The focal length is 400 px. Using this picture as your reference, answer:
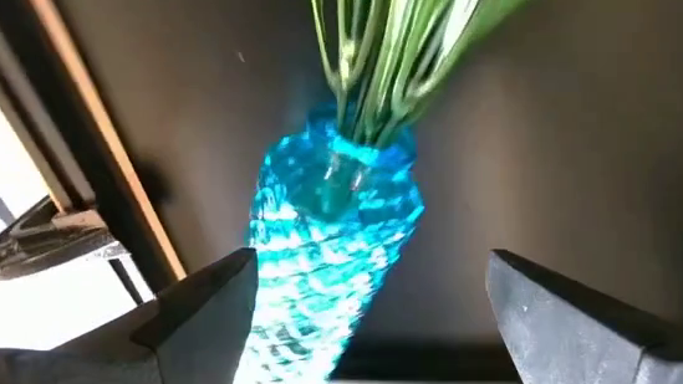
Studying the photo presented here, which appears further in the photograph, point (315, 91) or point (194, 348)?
point (315, 91)

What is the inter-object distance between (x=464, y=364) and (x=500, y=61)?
160mm

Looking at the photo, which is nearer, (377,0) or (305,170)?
(377,0)

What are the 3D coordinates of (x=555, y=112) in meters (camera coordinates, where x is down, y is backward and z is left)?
(-0.027, -0.136, -0.072)

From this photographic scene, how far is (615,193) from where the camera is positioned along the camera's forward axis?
0.488ft

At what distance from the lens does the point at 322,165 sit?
4.52 inches

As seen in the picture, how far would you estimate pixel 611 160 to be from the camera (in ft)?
0.466

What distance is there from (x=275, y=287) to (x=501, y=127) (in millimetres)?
95

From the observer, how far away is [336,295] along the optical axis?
0.132 m

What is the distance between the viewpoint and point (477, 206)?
160mm

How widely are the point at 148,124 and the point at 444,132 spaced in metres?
0.116

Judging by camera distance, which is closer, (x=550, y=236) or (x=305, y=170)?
(x=305, y=170)

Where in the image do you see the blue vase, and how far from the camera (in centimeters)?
(332, 241), 11.7 centimeters

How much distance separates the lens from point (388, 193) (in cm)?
11.5

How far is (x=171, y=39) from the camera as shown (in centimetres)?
14.1

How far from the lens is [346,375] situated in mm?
226

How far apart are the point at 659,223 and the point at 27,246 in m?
0.260

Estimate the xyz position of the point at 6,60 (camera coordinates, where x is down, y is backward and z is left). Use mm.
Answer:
(-46, -141, 118)
